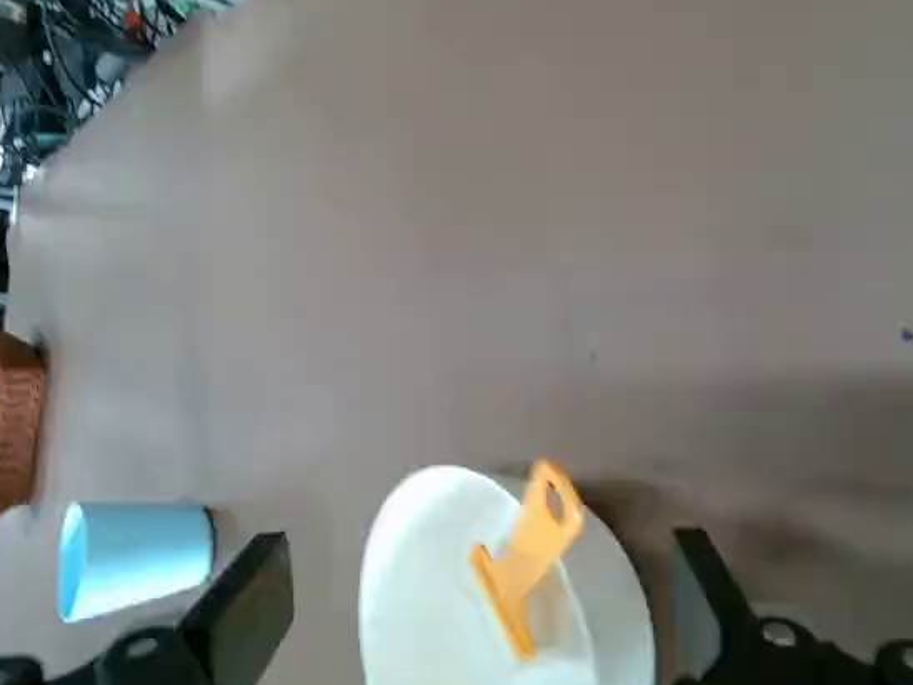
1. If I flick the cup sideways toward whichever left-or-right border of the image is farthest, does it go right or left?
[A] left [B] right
B
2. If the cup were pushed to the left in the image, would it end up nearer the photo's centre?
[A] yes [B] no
B
